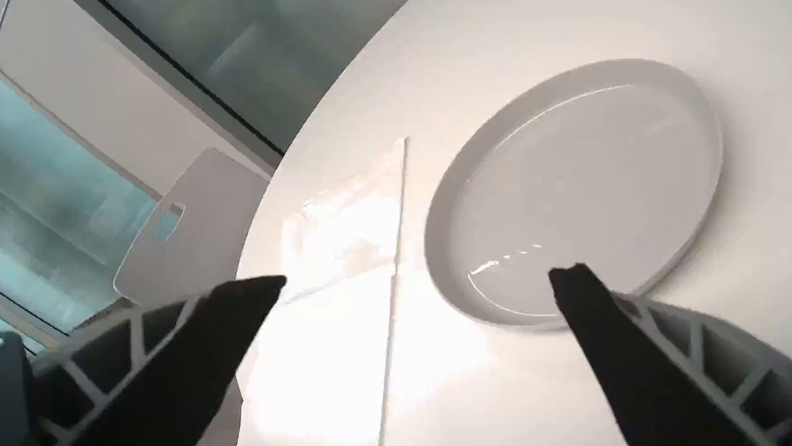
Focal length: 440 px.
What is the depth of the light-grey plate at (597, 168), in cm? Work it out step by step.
Physical size ≈ 18.0 cm
Edge pixels: (426, 256), (720, 132)
Apparent size = √((720 - 426)² + (256 - 132)²) = 319 px
Distance from the camera = focal length · physical size / apparent size = 440 · 18.0 / 319 = 24.8 cm
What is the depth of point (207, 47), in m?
1.18
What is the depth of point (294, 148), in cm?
72.5
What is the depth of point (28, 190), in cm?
188.8
